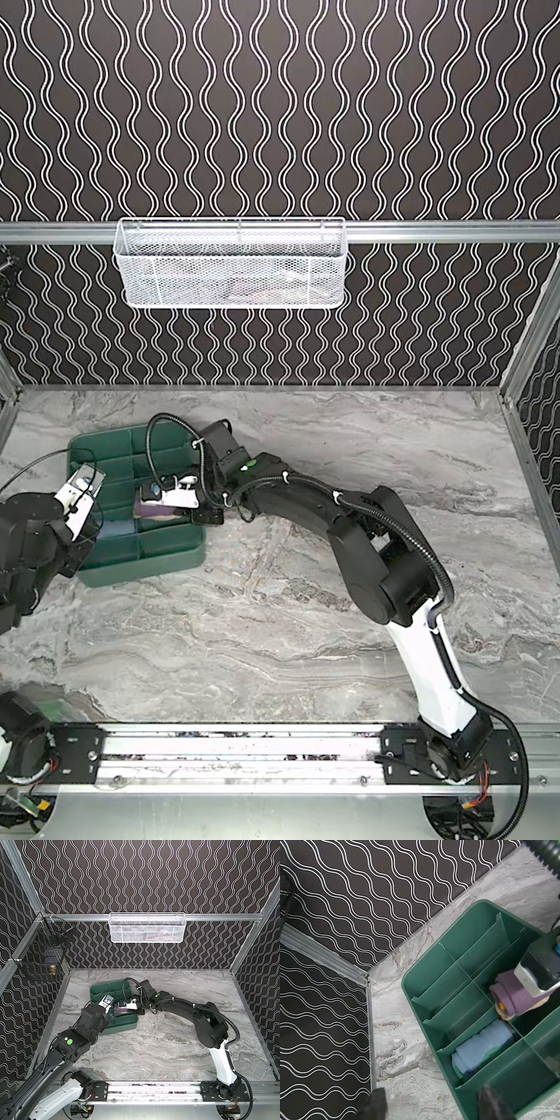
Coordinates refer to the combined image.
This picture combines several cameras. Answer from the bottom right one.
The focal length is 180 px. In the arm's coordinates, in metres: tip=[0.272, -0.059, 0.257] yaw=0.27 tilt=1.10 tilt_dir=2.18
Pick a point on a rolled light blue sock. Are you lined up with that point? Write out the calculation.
Rolled light blue sock: at (482, 1045)
Going straight down, the gripper lands at: (514, 1105)
Offset right in the image ≈ -0.029 m
Offset up in the image ≈ 0.076 m
Image right, in the arm's axes = (cos(yaw), sin(yaw)) = (cos(0.27), sin(0.27)) = (0.964, 0.267)
Image up, in the arm's axes = (-sin(yaw), cos(yaw)) = (-0.267, 0.964)
Move = offset right × image right + offset up × image up = -0.029 × (0.964, 0.267) + 0.076 × (-0.267, 0.964) = (-0.048, 0.066) m
Goal = tip + move = (0.272, -0.059) + (-0.048, 0.066) = (0.224, 0.007) m
Distance to move = √((-0.048)² + 0.066²) = 0.082 m
Lined up (within 0.02 m)? 0.082 ≥ 0.02, so no
